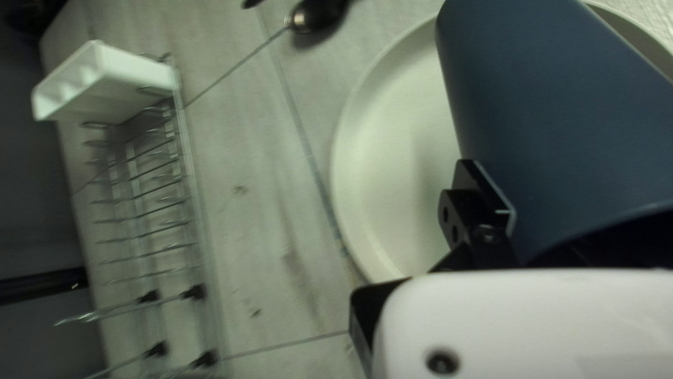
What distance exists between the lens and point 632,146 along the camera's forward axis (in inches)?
3.55

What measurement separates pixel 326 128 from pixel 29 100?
0.62 meters

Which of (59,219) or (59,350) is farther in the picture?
(59,219)

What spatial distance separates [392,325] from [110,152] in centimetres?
59.0

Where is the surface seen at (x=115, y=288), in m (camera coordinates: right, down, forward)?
(-0.320, 0.145, 0.553)

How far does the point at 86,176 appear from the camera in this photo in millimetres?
592

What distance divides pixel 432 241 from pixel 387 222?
4.1 cm

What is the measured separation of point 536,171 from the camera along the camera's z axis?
0.347ft

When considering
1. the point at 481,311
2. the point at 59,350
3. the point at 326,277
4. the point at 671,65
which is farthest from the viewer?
the point at 59,350

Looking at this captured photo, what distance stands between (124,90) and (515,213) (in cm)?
44.9

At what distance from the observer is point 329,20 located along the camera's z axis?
34.3 cm

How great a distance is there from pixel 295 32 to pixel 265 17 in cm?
4.6

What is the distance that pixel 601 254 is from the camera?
106 millimetres

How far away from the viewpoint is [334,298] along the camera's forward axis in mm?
351

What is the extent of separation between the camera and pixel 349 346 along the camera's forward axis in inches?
13.50

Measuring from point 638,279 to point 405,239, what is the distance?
23.6cm

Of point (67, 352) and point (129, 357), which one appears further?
point (67, 352)

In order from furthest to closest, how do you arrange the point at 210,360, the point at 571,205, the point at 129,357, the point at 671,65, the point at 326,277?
1. the point at 129,357
2. the point at 210,360
3. the point at 326,277
4. the point at 671,65
5. the point at 571,205

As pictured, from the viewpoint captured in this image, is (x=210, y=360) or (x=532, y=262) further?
(x=210, y=360)

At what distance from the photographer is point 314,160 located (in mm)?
361

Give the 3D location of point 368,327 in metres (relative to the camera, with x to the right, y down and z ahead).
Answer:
(0.009, 0.034, 0.093)

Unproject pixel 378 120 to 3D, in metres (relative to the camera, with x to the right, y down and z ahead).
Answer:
(0.038, -0.059, 0.324)

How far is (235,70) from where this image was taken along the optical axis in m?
0.42
